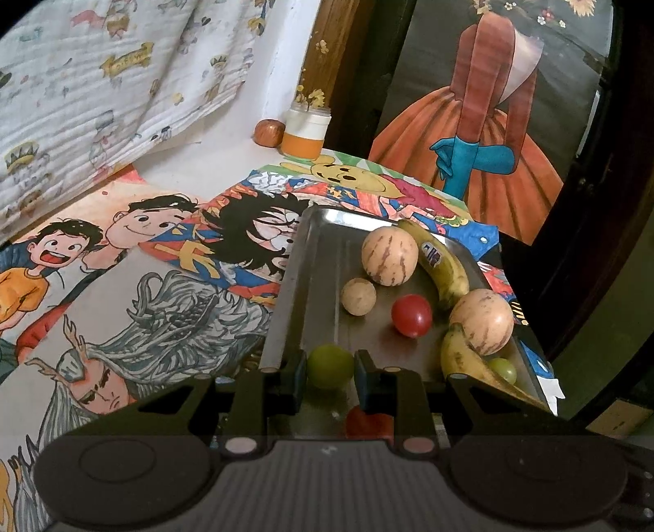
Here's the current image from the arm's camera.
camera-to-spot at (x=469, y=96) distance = 658mm
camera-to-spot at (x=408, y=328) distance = 217mm
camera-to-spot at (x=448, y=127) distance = 726mm
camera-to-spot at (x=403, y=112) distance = 734mm
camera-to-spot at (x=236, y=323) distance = 193mm
